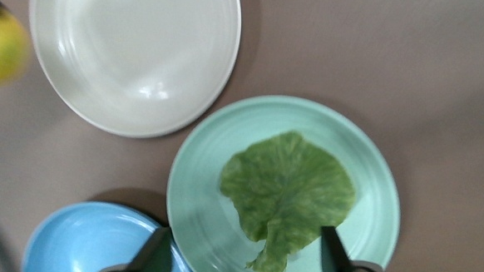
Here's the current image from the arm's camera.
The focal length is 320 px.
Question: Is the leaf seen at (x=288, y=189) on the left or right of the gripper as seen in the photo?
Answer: right

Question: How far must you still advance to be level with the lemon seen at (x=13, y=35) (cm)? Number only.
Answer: 13.0

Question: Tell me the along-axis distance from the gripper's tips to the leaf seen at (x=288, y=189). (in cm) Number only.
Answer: 11.2

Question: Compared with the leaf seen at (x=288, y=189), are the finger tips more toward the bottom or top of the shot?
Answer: bottom

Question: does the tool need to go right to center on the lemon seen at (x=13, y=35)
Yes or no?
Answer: no

